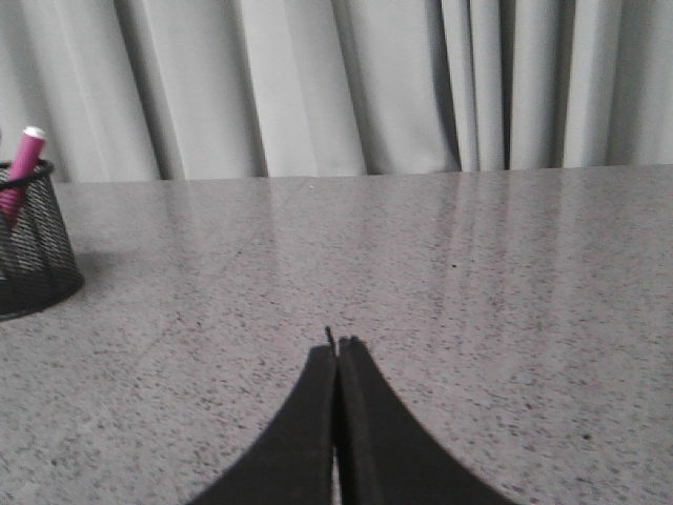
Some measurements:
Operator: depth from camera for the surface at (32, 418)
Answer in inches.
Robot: approx. 10.4 inches
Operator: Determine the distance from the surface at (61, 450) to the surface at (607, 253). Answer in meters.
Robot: approx. 0.362 meters
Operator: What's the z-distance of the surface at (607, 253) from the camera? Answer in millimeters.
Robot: approx. 377 millimeters
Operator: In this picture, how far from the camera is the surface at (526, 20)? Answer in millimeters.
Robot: approx. 573 millimeters
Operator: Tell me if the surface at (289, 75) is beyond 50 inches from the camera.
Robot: nope
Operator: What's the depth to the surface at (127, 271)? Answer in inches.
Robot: approx. 16.8 inches
